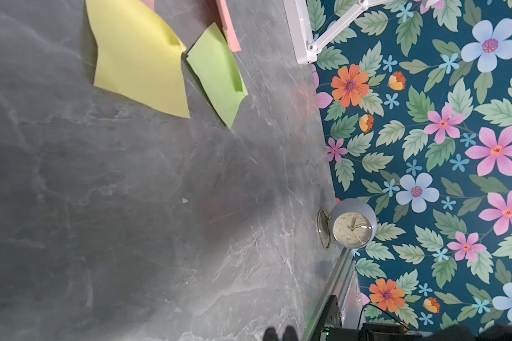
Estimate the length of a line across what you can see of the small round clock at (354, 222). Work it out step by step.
True span ≈ 9.1 cm
Edge pixels: (326, 229), (376, 218)
Span in the image = sqrt((376 - 326)^2 + (229 - 218)^2) = 51 px
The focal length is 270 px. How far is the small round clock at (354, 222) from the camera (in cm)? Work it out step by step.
Distance from the camera = focal length * true span / span in the image = 270 * 9.1 / 51 = 48.2 cm
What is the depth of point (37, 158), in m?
0.136
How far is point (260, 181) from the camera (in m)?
0.334
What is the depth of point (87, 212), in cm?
15.4
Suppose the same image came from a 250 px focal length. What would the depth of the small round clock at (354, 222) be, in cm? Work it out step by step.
Distance from the camera = focal length * true span / span in the image = 250 * 9.1 / 51 = 44.6 cm
